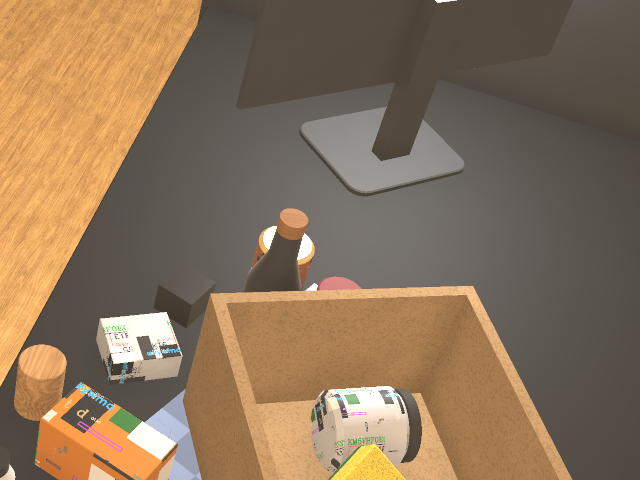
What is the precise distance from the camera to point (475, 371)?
119.9 cm

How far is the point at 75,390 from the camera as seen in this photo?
1.11 m

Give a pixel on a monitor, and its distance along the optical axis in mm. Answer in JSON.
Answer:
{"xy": [381, 54], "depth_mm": 1518}

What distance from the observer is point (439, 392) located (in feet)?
4.19

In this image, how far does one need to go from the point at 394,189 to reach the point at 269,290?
1.570ft

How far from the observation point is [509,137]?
179.4 cm

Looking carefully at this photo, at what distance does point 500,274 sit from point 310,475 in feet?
1.55

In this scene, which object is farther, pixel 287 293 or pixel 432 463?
pixel 432 463

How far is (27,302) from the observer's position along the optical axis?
8.138 feet

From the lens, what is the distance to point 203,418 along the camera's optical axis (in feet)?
3.77

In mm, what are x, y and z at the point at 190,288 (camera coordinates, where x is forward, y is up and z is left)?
(1306, -57, 152)

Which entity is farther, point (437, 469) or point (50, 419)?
point (437, 469)

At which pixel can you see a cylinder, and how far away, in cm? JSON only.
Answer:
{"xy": [39, 381], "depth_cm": 112.1}

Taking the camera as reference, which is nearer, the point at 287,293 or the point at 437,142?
the point at 287,293

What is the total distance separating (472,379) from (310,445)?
0.629 feet

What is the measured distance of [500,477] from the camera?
115.3 centimetres

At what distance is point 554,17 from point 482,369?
715 mm

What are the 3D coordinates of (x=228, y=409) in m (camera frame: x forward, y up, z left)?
(1.066, -0.162, 0.088)

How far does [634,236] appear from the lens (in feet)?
5.50
